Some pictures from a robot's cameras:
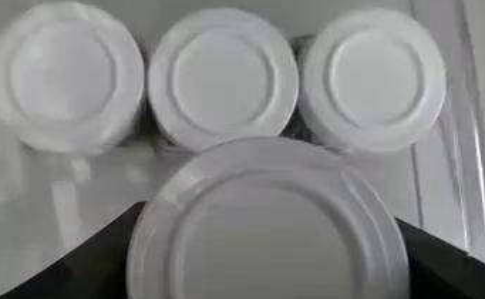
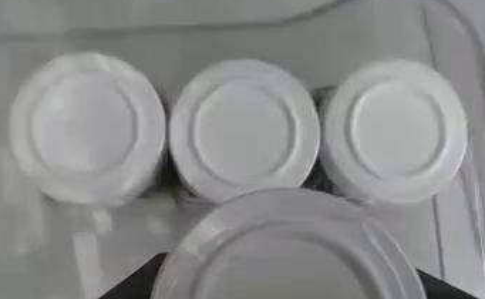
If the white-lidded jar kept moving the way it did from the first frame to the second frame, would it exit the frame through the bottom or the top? the bottom
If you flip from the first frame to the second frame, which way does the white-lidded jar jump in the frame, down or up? down
